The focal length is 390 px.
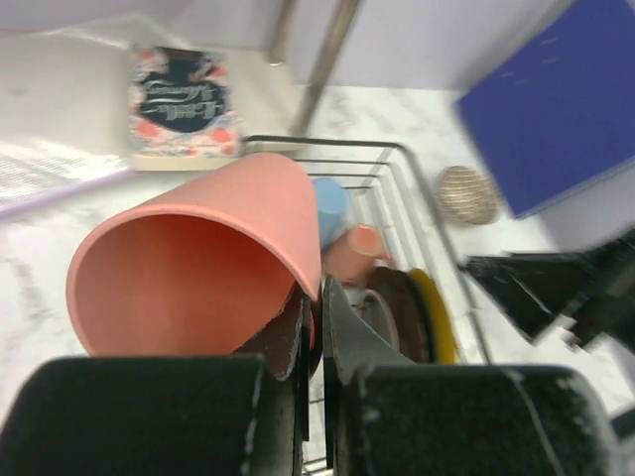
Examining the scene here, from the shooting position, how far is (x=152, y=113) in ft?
1.58

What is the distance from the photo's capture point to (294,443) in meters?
0.06

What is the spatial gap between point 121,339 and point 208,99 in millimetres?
448

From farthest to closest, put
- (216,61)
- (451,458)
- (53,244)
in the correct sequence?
1. (216,61)
2. (53,244)
3. (451,458)

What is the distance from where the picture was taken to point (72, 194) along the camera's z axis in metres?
0.50

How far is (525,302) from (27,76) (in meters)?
0.60

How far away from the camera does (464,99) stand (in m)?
0.80

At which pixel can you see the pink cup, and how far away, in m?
[189, 258], 0.186 m

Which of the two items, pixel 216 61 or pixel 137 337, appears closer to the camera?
pixel 137 337

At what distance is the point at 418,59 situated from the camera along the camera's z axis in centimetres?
76.1

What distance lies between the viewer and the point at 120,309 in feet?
0.48

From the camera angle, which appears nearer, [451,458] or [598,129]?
[451,458]

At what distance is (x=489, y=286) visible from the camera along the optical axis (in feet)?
0.97

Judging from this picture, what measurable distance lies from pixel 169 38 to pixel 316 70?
0.793 feet

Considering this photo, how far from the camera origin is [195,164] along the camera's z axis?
48.2 cm

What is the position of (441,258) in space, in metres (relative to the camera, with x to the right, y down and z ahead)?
(0.195, 0.031, 0.642)

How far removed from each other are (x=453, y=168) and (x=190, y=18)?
473 mm

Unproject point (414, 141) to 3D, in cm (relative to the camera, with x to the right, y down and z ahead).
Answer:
(17.7, -19.1, 75.3)
